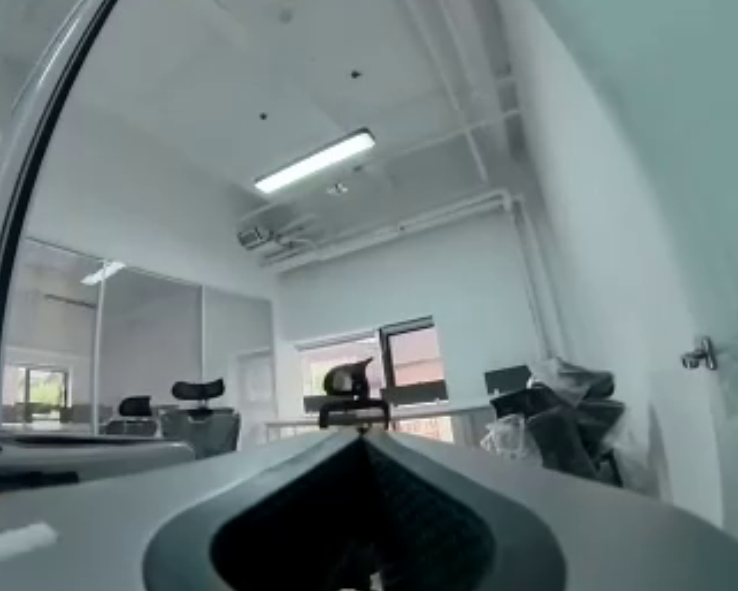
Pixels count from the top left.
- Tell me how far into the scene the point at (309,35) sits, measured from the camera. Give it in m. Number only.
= 2.37
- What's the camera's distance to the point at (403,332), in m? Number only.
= 4.53
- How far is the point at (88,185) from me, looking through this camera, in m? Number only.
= 2.79
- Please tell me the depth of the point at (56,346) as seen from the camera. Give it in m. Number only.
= 2.46
